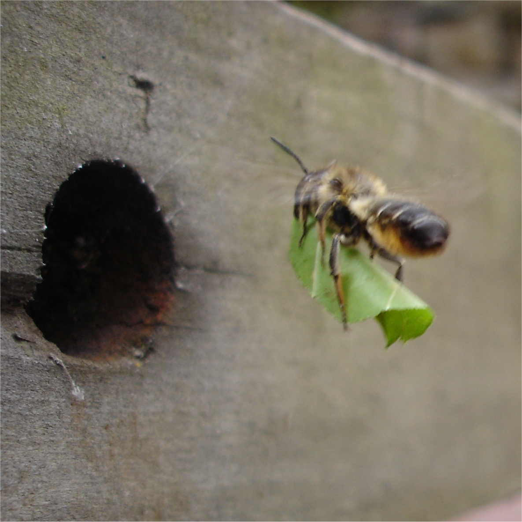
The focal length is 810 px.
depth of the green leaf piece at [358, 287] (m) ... 0.054
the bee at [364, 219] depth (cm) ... 5.6
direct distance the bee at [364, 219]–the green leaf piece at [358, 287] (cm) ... 0.5
